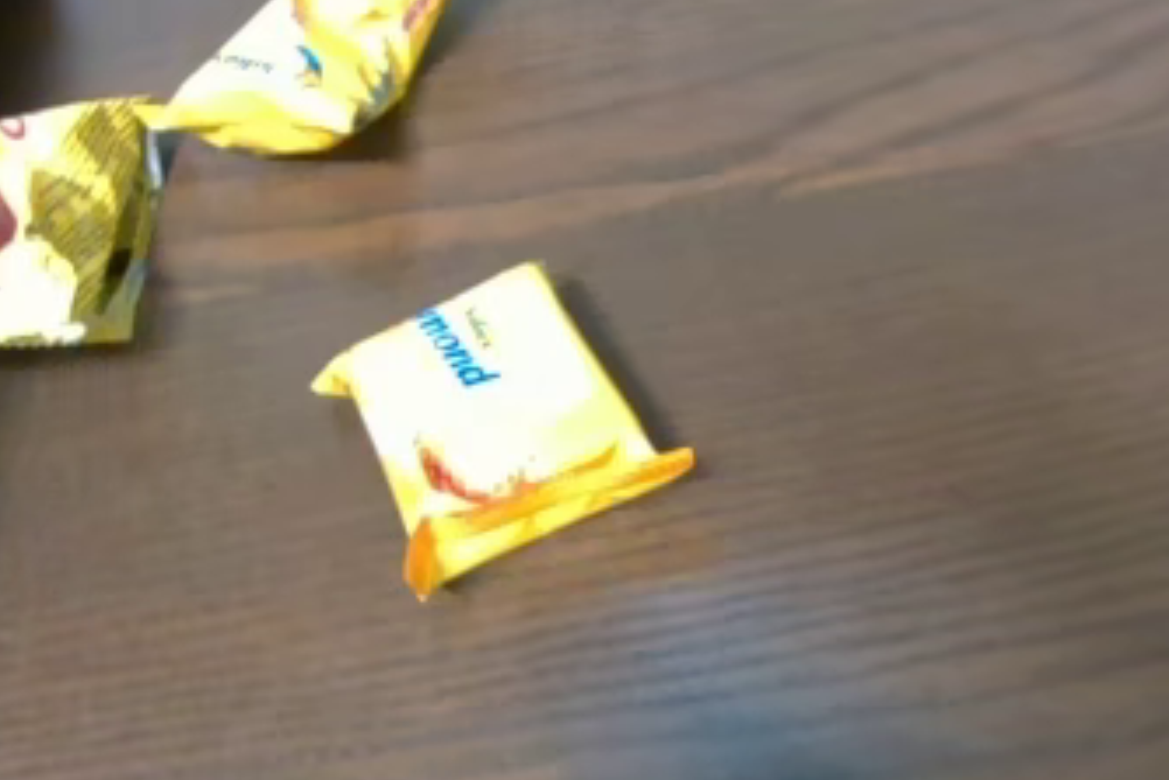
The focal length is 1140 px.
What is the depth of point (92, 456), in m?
0.27
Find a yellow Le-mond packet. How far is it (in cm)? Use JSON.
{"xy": [502, 428], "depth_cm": 22.9}
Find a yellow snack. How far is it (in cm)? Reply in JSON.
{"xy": [29, 274], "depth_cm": 26.0}
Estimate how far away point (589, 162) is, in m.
0.31
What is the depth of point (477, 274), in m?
0.29
